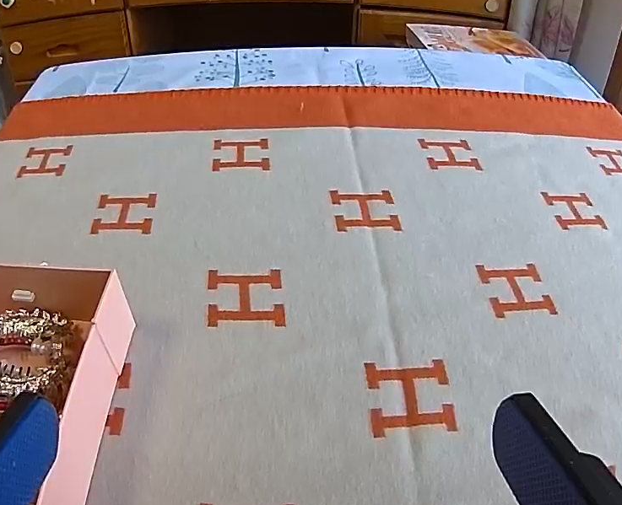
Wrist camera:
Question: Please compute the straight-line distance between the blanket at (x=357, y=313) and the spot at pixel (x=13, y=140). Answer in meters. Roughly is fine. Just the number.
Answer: 0.36

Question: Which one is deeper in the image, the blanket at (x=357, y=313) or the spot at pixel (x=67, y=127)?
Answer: spot at pixel (x=67, y=127)

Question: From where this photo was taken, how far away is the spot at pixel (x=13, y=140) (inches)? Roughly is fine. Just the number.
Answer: 17

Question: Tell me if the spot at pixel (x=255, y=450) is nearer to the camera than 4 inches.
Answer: no

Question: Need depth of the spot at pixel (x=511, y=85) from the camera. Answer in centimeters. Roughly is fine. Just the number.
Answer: 52

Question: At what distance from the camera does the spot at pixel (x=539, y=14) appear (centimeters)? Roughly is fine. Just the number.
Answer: 98

